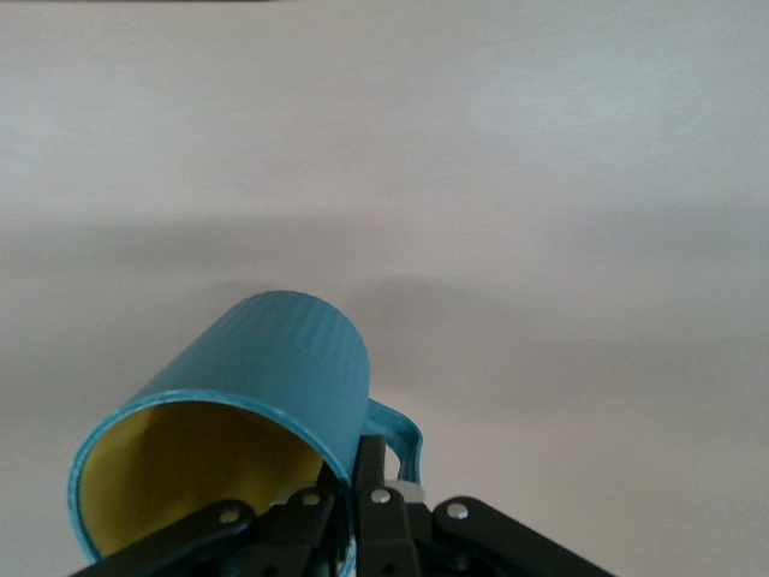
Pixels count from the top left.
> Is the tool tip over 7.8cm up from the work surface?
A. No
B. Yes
B. Yes
